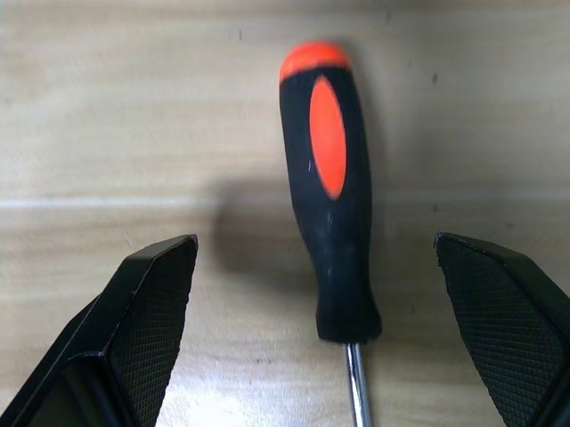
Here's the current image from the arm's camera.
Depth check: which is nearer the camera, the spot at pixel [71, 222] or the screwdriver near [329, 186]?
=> Should be the screwdriver near [329, 186].
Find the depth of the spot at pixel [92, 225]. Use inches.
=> 4.8 inches or so.
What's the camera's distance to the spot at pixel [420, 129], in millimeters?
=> 122 millimeters or so.
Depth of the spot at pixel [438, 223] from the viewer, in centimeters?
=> Maybe 11.5 centimeters.
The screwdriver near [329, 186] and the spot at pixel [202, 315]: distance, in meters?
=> 0.058 meters or so.
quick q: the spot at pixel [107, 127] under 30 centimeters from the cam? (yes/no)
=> Yes.
